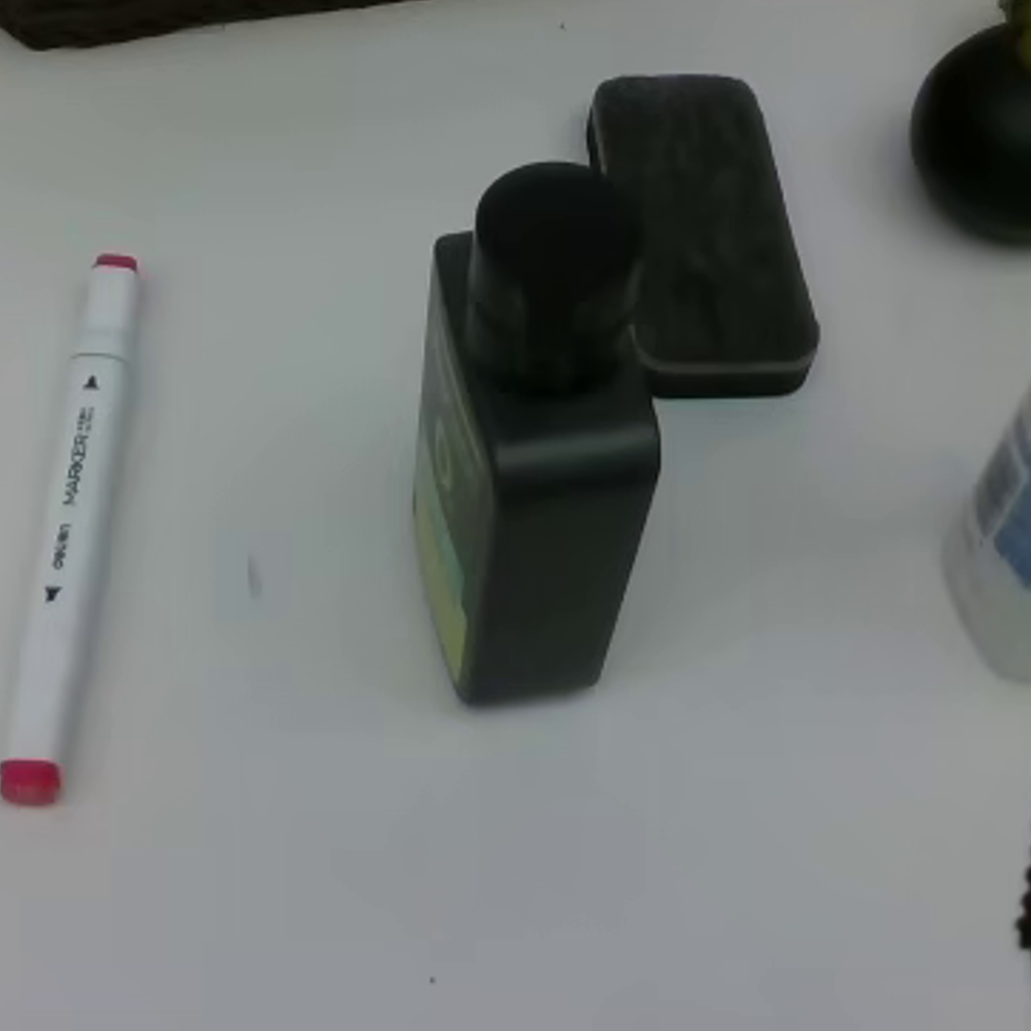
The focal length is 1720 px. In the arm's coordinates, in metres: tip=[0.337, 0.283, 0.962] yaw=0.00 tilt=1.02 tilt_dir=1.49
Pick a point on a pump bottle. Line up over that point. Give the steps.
Pump bottle: pixel (534, 477)
Going straight down, the gripper lands: below the picture
Offset right in the picture ≈ 0.042 m
Offset up in the picture ≈ 0.121 m
Picture right, in the arm's axes = (cos(yaw), sin(yaw)) = (cos(0.00), sin(0.00)) = (1.000, 0.000)
Picture up, in the arm's axes = (-sin(yaw), cos(yaw)) = (0.000, 1.000)
Move = offset right × picture right + offset up × picture up = 0.042 × (1.000, 0.000) + 0.121 × (0.000, 1.000) = (0.042, 0.121) m
New position = tip + move = (0.337, 0.283) + (0.042, 0.121) = (0.379, 0.404) m
Length of the move = √(0.042² + 0.121²) = 0.128 m
Already lined up (within 0.02 m)? 0.128 ≥ 0.02, so no
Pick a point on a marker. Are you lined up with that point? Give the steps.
Marker: pixel (66, 534)
Going straight down, the gripper lands: below the picture
Offset right in the picture ≈ -0.050 m
Offset up in the picture ≈ 0.157 m
Picture right, in the arm's axes = (cos(yaw), sin(yaw)) = (cos(0.00), sin(0.00)) = (1.000, 0.000)
Picture up, in the arm's axes = (-sin(yaw), cos(yaw)) = (0.000, 1.000)
Move = offset right × picture right + offset up × picture up = -0.050 × (1.000, 0.000) + 0.157 × (0.000, 1.000) = (-0.050, 0.157) m
New position = tip + move = (0.337, 0.283) + (-0.050, 0.157) = (0.287, 0.440) m
Length of the move = √((-0.050)² + 0.157²) = 0.165 m
Lined up (within 0.02 m)? 0.165 ≥ 0.02, so no
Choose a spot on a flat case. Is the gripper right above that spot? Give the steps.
Flat case: pixel (704, 232)
Going straight down, the gripper lands: below the picture
Offset right in the picture ≈ 0.113 m
Offset up in the picture ≈ 0.255 m
Picture right, in the arm's axes = (cos(yaw), sin(yaw)) = (cos(0.00), sin(0.00)) = (1.000, 0.000)
Picture up, in the arm's axes = (-sin(yaw), cos(yaw)) = (0.000, 1.000)
Move = offset right × picture right + offset up × picture up = 0.113 × (1.000, 0.000) + 0.255 × (0.000, 1.000) = (0.113, 0.255) m
New position = tip + move = (0.337, 0.283) + (0.113, 0.255) = (0.450, 0.538) m
Length of the move = √(0.113² + 0.255²) = 0.279 m
Lined up (within 0.02 m)? 0.279 ≥ 0.02, so no
